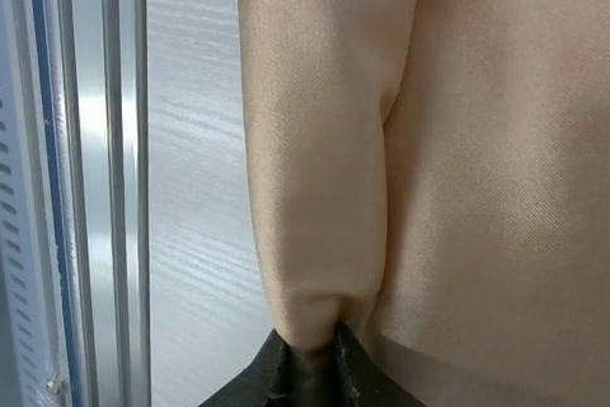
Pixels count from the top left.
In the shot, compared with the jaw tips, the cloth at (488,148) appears higher.
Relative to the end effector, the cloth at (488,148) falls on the right.
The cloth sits 11 centimeters from the camera.
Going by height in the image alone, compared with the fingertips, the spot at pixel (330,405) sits lower.
